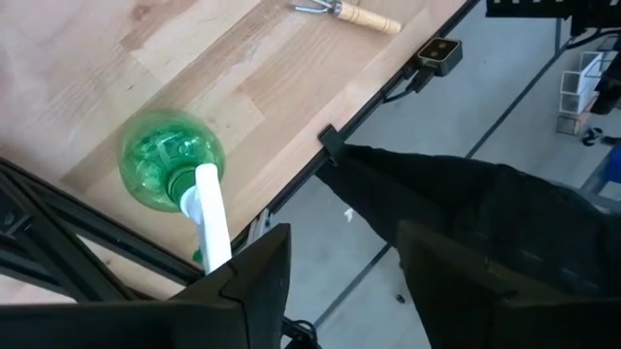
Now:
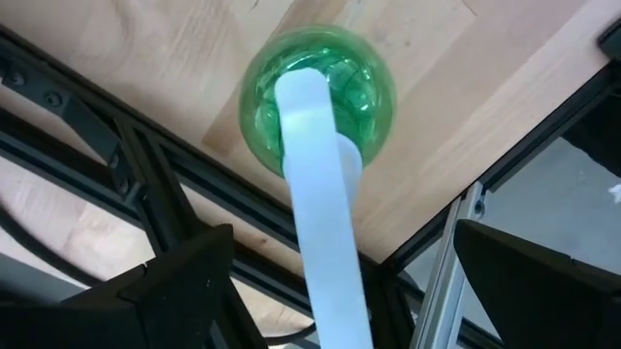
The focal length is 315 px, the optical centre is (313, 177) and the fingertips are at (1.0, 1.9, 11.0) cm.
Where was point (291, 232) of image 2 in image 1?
[141, 250]
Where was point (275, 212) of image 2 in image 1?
[125, 235]
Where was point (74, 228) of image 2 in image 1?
out of view
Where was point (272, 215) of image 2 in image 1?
[123, 238]
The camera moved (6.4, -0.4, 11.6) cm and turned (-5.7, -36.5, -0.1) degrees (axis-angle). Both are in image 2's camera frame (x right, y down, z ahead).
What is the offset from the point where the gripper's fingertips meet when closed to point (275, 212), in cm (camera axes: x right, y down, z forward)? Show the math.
Match in image 1: (125, 235)
Lens distortion: small
Corrected for the turn = (125, 235) rotated by (5.7, 36.5, 0.1) degrees = (345, 196)
Shift in x = 345 - 275 = 70 px
Pixels from centre = 345 - 313 = 32 px
Depth = (focal length * move right - pixels from centre * move ahead) / shift = (315 * 6.4 - 32 * 11.6) / 70 = (2016 - 371.2) / 70 = 1644.8 / 70 = 23.5 cm
Right of the camera = (x - centre x) * depth / focal length = (275 - 313) * 23.5 / 315 = -2.8 cm
Down from the camera = (y - centre y) * depth / focal length = (212 - 177) * 23.5 / 315 = 2.6 cm
From the fingertips = (right, down, depth) - fingertips = (-2.8, 2.6, 23.5) - (1.0, 1.9, 11.0) = (-3.8, 0.7, 12.5) cm
Between the fingers? no
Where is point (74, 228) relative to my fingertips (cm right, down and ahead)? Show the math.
Match in image 1: out of view, so can't triangulate
Estimated depth ≈ 25.1 cm
Right of the camera ≈ -19.3 cm
Down from the camera ≈ 4.1 cm
From the fingertips = (right, down, depth) - fingertips = (-19.3, 4.1, 25.1) - (1.0, 1.9, 11.0) = (-20.3, 2.2, 14.1) cm
Between the fingers? no
